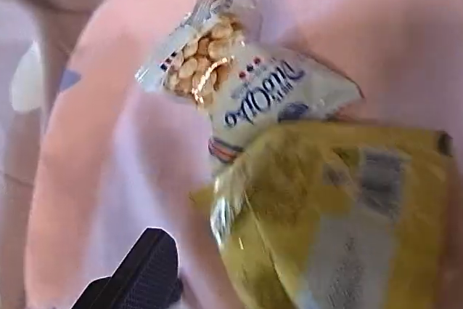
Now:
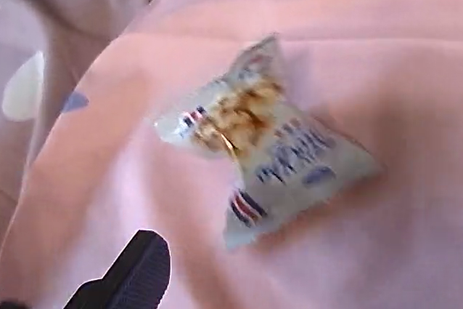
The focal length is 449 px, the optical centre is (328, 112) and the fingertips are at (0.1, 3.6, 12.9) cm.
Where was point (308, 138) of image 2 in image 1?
[274, 75]
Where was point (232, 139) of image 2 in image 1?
[196, 89]
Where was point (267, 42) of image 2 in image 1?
out of view
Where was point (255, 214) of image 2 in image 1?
[237, 157]
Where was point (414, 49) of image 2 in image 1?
out of view
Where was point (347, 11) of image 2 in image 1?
out of view
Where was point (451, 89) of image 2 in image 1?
out of view
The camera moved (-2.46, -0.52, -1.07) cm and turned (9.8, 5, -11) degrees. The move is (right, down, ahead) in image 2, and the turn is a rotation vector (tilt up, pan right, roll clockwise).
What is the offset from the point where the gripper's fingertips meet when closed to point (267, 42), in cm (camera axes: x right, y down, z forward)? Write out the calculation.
Same point in image 1: out of view, so can't triangulate
Depth by eye ≈ 19.3 cm
Right of the camera = (x − centre x) × depth ÷ focal length = (267 − 328) × 19.3 ÷ 449 = -2.6 cm
Down from the camera = (y − centre y) × depth ÷ focal length = (42 − 112) × 19.3 ÷ 449 = -3.0 cm
From the fingertips = (right, down, depth) − fingertips = (-2.6, -3.0, 19.3) − (0.1, 3.6, 12.9) = (-2.7, -6.6, 6.4) cm
Between the fingers? no
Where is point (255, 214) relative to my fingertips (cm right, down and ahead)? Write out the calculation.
Same point in image 1: (237, 157)
Lens distortion: small
Without the rotation = (237, 157) rotated by (-9.8, -5, 11) degrees = (177, 215)
Shift in x = 177 − 255 = -78 px
Pixels from centre = 177 − 328 = -151 px
Depth = (focal length × move right − pixels from centre × move ahead) ÷ shift = (449 × (-2.46) − (-151) × (-1.07)) ÷ (-78) = (-1104.54 − 161.57) ÷ (-78) = -1266.11 ÷ (-78) = 16.2 cm
Right of the camera = (x − centre x) × depth ÷ focal length = (255 − 328) × 16.2 ÷ 449 = -2.6 cm
Down from the camera = (y − centre y) × depth ÷ focal length = (214 − 112) × 16.2 ÷ 449 = 3.7 cm
From the fingertips = (right, down, depth) − fingertips = (-2.6, 3.7, 16.2) − (0.1, 3.6, 12.9) = (-2.7, 0.1, 3.3) cm
Between the fingers? no
